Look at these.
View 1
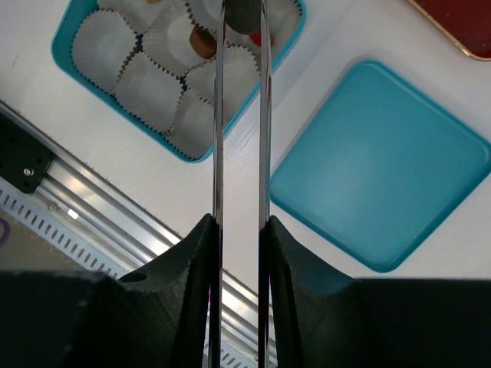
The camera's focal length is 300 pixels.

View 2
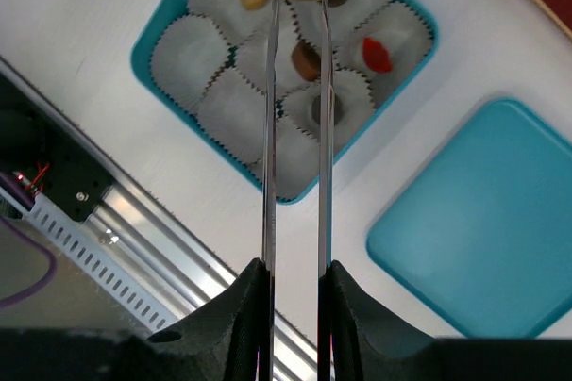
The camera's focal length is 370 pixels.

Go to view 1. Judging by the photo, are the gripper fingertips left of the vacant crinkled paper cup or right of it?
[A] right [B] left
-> [A] right
